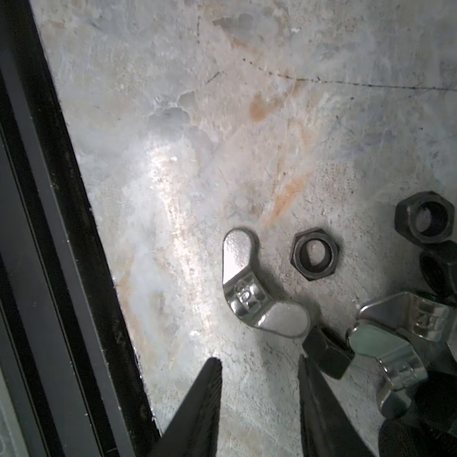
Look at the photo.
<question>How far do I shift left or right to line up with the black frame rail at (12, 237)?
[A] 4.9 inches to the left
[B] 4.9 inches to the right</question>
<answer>A</answer>
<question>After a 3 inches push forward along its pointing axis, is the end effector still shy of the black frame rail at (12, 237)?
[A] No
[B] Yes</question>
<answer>A</answer>
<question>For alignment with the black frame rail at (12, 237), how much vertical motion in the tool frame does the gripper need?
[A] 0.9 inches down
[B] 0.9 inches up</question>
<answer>B</answer>
